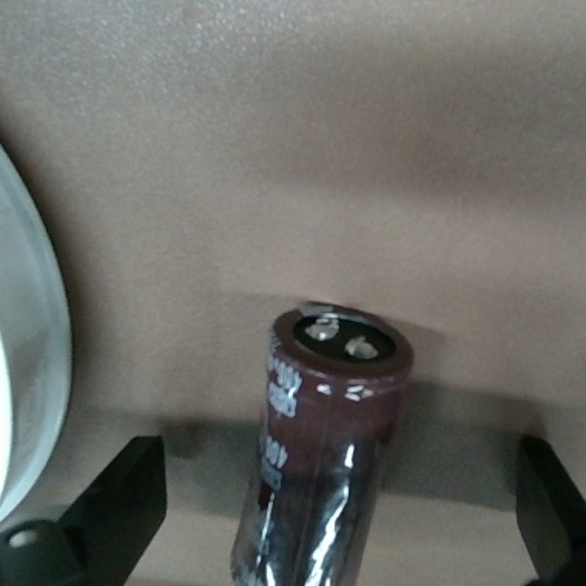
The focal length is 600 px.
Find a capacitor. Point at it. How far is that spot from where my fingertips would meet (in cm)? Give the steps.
Where the fingertips would meet: pixel (340, 471), depth ~ 16.4 cm
Capacitor: pixel (340, 363), depth ~ 11.4 cm
Forward = object depth - fingertip depth = 11.4 - 16.4 = -5.0 cm
Right of the fingertips ~ 0.3 cm
Down from the fingertips ~ -4.0 cm
Total distance = sqrt(forward**2 + right**2 + down**2) = sqrt((-5.0)**2 + 0.3**2 + (-4.0)**2) = 6.4 cm
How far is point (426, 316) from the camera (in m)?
0.134
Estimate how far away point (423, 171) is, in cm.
12.5
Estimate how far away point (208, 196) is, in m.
0.130
